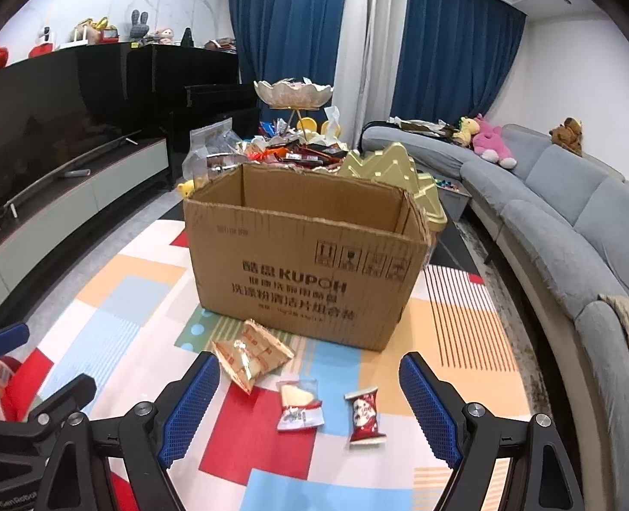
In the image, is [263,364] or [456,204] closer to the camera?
[263,364]

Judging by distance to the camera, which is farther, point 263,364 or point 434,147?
point 434,147

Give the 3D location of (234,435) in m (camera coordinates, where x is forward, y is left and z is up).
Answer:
(0.197, 0.075, -0.166)

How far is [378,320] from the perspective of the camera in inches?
10.21

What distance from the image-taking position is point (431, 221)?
1.245ft

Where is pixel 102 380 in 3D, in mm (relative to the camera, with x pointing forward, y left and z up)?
(208, 247, -138)

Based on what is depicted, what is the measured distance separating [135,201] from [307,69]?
1876mm

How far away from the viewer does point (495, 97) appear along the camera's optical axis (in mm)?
1897

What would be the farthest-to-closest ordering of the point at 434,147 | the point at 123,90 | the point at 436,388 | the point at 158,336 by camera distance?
the point at 434,147 > the point at 123,90 > the point at 158,336 > the point at 436,388

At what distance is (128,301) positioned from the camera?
313 millimetres

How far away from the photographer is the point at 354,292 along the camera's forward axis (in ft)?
0.806

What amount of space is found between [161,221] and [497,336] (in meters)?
0.667

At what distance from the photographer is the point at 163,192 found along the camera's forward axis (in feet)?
5.377

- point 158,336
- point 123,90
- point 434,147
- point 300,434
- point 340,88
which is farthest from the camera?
point 340,88

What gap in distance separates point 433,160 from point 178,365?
6.332 ft

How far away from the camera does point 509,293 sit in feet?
3.424

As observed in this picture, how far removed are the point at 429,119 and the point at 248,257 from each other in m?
2.720

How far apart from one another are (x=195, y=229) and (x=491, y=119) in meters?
3.058

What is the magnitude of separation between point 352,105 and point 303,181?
2.324 m

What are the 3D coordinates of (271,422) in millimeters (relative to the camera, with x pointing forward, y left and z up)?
(214, 40, -158)

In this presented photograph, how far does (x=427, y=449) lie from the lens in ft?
0.638

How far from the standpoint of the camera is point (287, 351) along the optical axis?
281 millimetres

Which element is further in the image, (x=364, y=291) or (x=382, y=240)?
(x=364, y=291)
